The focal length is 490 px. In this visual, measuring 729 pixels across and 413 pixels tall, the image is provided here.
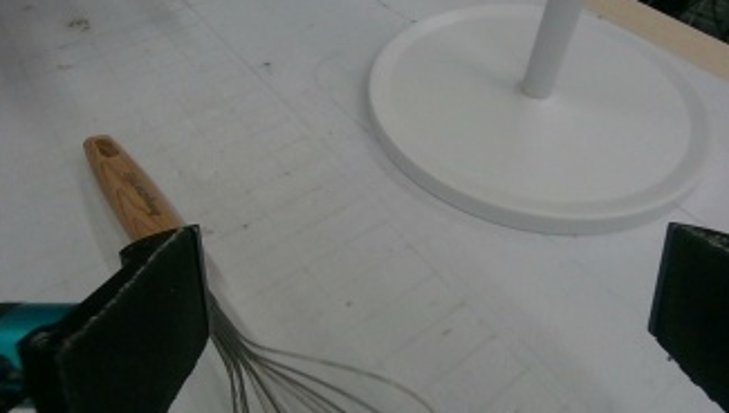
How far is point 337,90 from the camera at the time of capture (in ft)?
1.037

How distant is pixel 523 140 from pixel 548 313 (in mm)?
105

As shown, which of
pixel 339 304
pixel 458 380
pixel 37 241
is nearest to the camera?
pixel 458 380

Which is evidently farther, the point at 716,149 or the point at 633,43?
the point at 633,43

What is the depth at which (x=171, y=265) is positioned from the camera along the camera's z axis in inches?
3.18

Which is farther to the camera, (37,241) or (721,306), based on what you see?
(37,241)

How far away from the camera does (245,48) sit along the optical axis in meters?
0.351

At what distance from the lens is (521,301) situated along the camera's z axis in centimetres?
21.3

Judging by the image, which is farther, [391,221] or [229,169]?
[229,169]

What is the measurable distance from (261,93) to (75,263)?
0.148 metres

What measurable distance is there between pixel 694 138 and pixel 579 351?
161 mm

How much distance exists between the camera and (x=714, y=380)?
75 mm

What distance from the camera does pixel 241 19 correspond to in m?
0.377

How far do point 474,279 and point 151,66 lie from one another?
0.852ft

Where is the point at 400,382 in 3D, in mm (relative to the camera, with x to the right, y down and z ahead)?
(14, 69, 189)

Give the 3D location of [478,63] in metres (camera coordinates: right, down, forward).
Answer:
(0.074, -0.092, 0.318)

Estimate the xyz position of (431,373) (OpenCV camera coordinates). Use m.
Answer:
(0.027, 0.067, 0.192)

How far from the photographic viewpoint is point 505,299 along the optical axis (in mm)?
214

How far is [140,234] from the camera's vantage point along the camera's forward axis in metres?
0.213

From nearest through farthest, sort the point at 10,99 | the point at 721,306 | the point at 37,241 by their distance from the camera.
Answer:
the point at 721,306
the point at 37,241
the point at 10,99

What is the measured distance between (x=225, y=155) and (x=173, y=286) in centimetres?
20.5

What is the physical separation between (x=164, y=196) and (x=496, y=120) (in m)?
0.188

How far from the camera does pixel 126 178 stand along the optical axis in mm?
238
